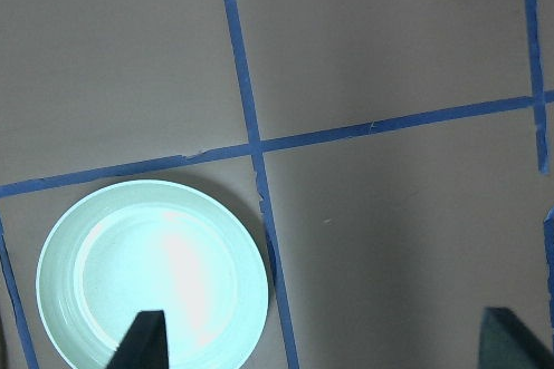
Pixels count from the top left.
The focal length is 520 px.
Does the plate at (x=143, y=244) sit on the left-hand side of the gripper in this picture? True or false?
true
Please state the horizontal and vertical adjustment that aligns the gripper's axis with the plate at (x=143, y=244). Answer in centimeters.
14.1 cm left and 6.3 cm down
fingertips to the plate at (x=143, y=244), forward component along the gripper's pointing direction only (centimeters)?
28.7 cm
